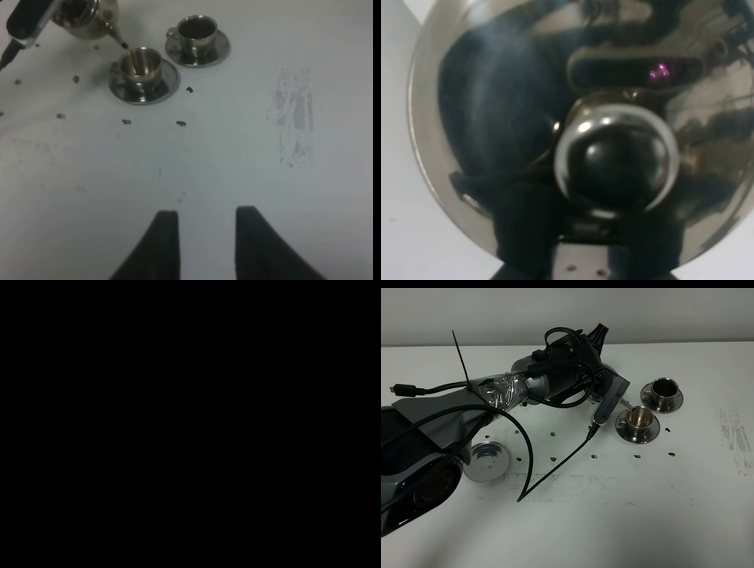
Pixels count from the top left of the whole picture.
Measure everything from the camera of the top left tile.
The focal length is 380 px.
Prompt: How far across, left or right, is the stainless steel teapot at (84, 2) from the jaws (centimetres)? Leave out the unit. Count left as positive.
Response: +10.4

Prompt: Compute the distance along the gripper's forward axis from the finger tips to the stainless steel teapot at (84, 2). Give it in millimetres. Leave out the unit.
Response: 336

